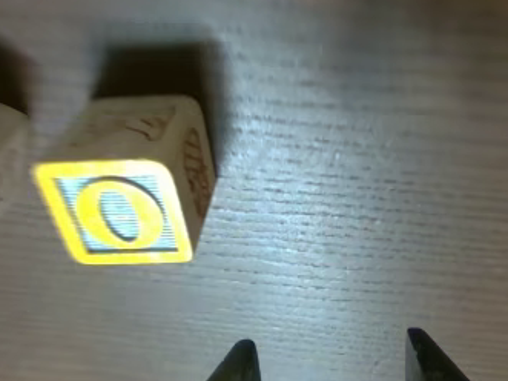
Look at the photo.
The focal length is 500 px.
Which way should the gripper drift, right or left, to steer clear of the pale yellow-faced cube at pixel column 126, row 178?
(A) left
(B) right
(B) right
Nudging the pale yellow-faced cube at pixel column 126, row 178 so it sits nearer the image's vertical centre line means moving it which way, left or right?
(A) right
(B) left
(A) right
